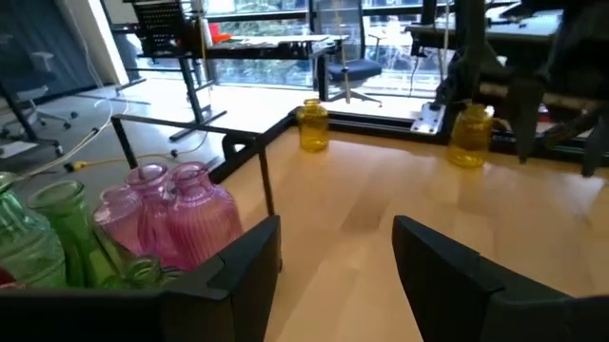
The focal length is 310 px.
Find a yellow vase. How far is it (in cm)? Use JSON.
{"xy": [311, 114], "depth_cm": 60.1}
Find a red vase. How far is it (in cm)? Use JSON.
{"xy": [206, 228], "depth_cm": 26.1}
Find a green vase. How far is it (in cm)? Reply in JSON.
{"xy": [58, 200], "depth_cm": 22.6}
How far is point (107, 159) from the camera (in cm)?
252.8
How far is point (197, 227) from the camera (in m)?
0.26
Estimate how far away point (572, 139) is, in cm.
54.7
